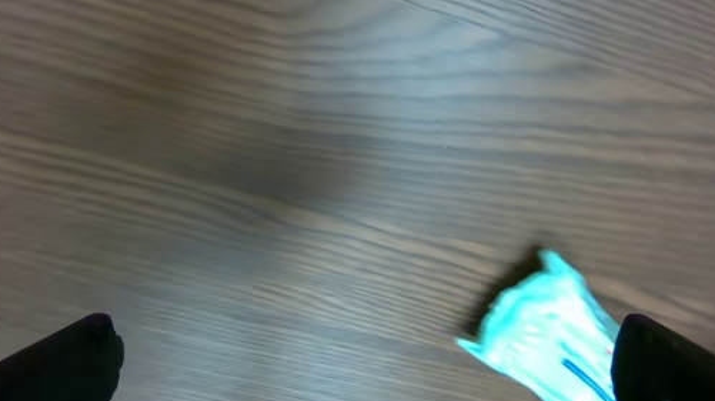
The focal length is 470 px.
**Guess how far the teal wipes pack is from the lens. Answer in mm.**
roughly 276 mm

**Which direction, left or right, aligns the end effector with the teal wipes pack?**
right

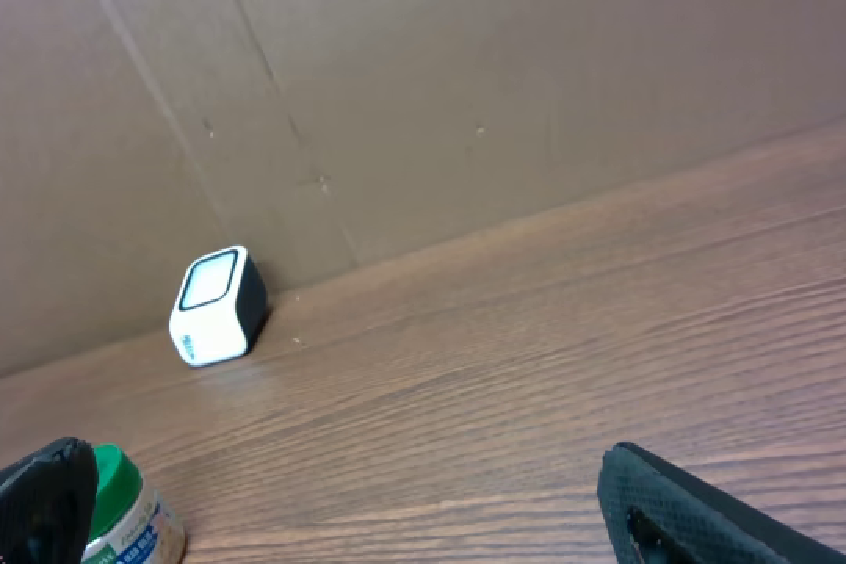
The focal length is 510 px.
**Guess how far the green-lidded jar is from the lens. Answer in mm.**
roughly 310 mm

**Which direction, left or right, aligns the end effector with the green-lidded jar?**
left

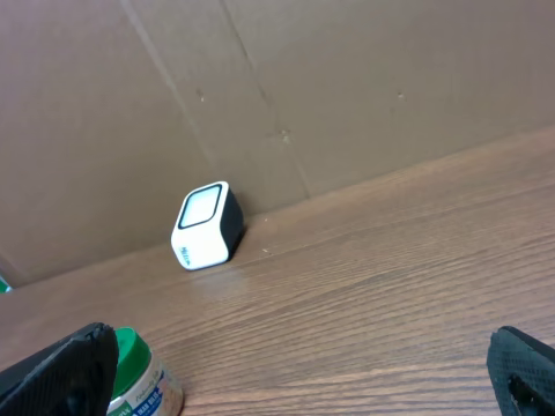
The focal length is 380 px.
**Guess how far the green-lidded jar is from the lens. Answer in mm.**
roughly 311 mm

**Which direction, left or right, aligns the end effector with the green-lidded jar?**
left

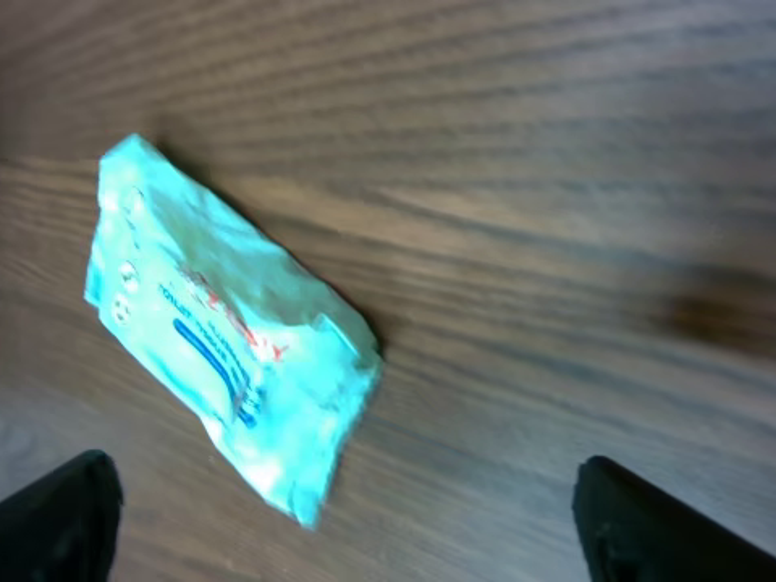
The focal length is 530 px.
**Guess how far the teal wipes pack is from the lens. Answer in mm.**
roughly 153 mm

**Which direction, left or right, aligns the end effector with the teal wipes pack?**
left

